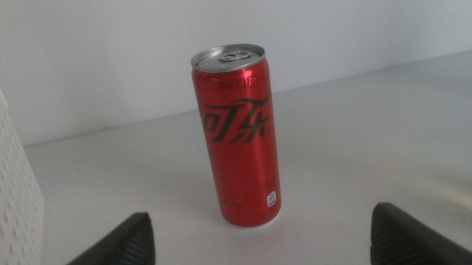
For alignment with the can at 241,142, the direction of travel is left.
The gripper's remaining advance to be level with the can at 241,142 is 14.1 centimetres.
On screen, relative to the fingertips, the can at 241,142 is higher.
